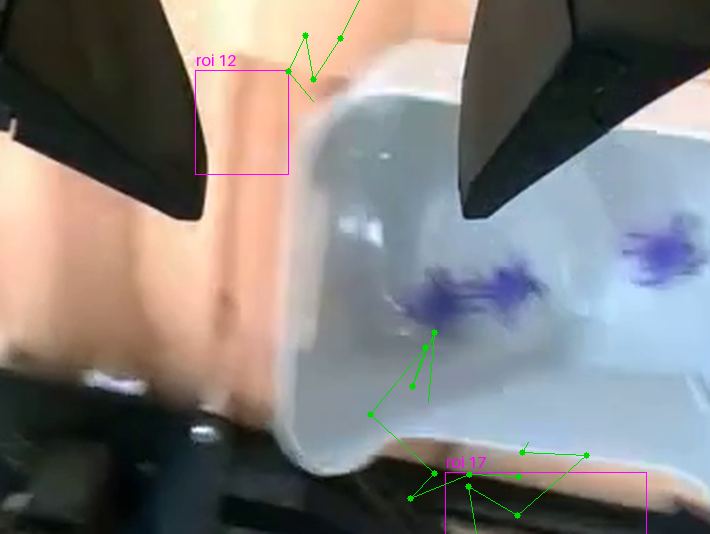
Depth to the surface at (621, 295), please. 11.1 in
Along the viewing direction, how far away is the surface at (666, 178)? 10.0 in
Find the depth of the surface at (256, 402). 13.2 in
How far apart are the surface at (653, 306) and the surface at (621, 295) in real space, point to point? 0.6 in
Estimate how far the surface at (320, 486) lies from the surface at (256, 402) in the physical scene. 2.0 in
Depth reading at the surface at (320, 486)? 13.0 in
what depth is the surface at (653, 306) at 11.1 in
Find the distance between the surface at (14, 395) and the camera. 12.3 in
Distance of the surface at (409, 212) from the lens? 10.8 in
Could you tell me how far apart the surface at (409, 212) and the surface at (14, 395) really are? 7.7 in
